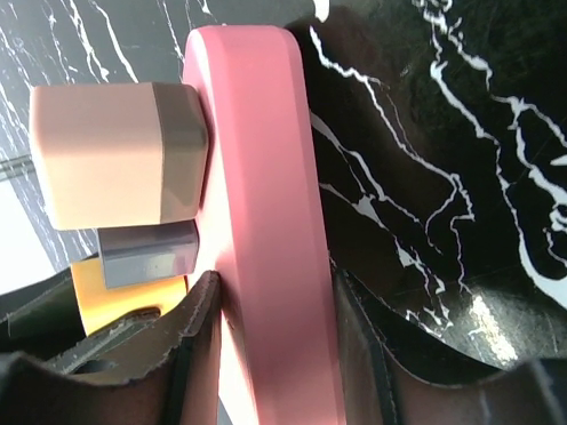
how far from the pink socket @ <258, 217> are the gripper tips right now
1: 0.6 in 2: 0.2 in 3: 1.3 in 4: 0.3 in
3
